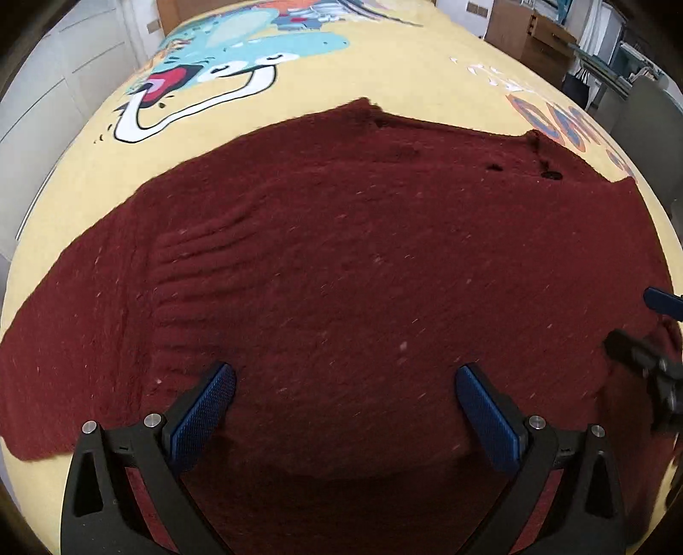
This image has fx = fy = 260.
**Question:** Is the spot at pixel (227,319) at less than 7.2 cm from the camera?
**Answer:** no

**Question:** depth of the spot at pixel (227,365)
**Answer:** Roughly 9.5 cm.

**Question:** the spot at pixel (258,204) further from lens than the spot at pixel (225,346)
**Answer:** yes

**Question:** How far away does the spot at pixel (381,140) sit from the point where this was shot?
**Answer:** Roughly 14.7 cm from the viewpoint.

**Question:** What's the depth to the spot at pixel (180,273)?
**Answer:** About 11.5 cm.

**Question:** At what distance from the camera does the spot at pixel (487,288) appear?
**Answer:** Depth: 11.2 cm.

